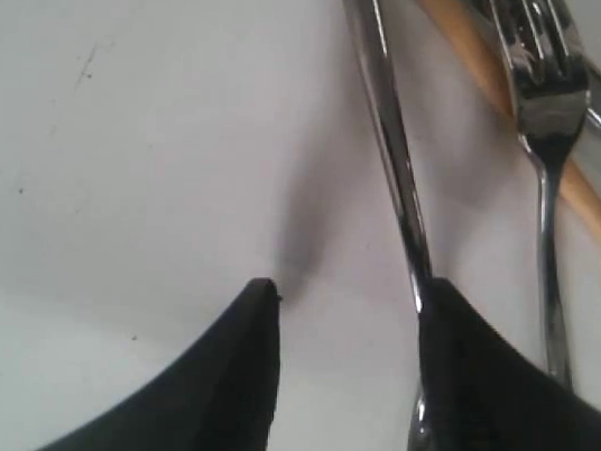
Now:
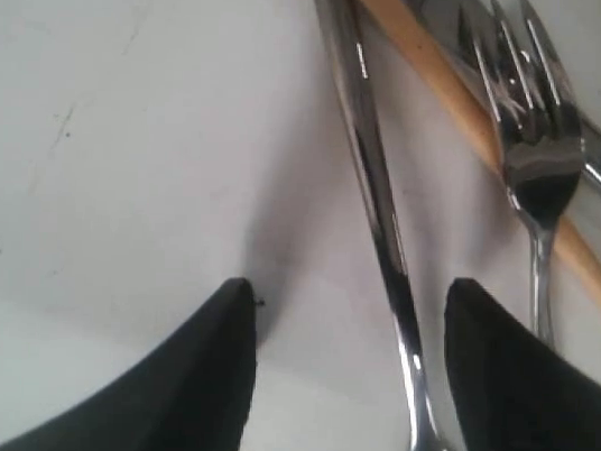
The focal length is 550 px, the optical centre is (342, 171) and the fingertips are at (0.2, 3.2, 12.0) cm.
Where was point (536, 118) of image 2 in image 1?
[546, 67]
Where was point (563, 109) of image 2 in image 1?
[571, 59]
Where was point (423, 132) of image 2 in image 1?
[435, 78]
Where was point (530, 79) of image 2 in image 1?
[541, 30]
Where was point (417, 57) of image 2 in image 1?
[432, 2]
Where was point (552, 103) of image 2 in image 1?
[561, 54]
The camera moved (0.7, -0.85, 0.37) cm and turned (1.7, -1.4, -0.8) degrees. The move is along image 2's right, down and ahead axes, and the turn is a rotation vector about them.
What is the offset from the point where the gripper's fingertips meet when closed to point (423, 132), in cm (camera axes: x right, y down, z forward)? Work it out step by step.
Match in image 1: (435, 78)
Lens distortion: small
With the camera's turn undone = (435, 78) rotated by (-1.7, 1.4, 0.8) degrees = (450, 96)
Shift in y = 96 - 132 = -36 px
Pixels from centre = 96 - 171 = -75 px
Depth = (focal length * move down - pixels from centre * move ahead) / shift = (550 * (-0.85) - (-75) * 0.37) / (-36) = (-467.5 - (-27.75)) / (-36) = -439.75 / (-36) = 12.2 cm
Right of the camera = (x - centre x) * depth / focal length = (423 - 342) * 12.2 / 550 = 1.8 cm
Down from the camera = (y - centre y) * depth / focal length = (132 - 171) * 12.2 / 550 = -0.9 cm
Offset = (right, down, depth) - fingertips = (1.8, -0.9, 12.2) - (0.2, 3.2, 12.0) = (1.6, -4.1, 0.2) cm
Between the fingers? no
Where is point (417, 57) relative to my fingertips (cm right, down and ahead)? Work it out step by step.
Match in image 1: (432, 2)
Lens distortion: small
With the camera's turn undone = (432, 2) rotated by (-1.7, 1.4, 0.8) degrees = (447, 20)
Shift in y = 20 - 57 = -37 px
Pixels from centre = 20 - 171 = -151 px
Depth = (focal length * move down - pixels from centre * move ahead) / shift = (550 * (-0.85) - (-151) * 0.37) / (-37) = (-467.5 - (-55.87)) / (-37) = -411.63 / (-37) = 11.1 cm
Right of the camera = (x - centre x) * depth / focal length = (417 - 342) * 11.1 / 550 = 1.5 cm
Down from the camera = (y - centre y) * depth / focal length = (57 - 171) * 11.1 / 550 = -2.3 cm
Offset = (right, down, depth) - fingertips = (1.5, -2.3, 11.1) - (0.2, 3.2, 12.0) = (1.3, -5.5, -0.9) cm
Between the fingers? no
